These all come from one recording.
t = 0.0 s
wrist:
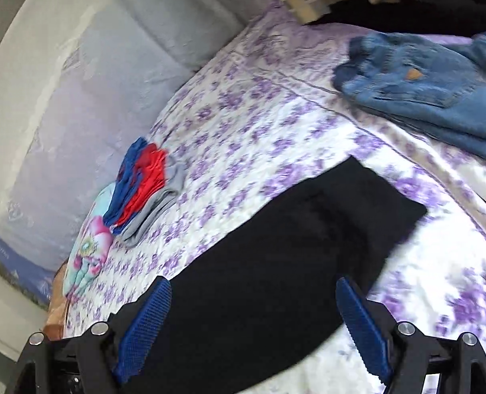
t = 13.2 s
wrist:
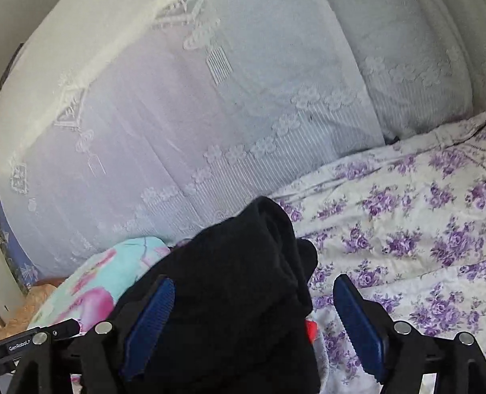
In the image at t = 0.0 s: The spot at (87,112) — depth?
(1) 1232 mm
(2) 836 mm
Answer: (2) 836 mm
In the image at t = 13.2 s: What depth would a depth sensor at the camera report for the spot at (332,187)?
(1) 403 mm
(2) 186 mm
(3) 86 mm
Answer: (1) 403 mm
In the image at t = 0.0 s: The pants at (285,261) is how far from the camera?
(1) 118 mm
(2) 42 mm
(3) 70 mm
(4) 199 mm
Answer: (4) 199 mm
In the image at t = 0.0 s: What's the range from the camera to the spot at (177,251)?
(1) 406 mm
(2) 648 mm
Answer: (1) 406 mm
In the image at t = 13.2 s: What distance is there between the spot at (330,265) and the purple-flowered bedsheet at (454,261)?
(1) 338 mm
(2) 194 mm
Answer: (2) 194 mm
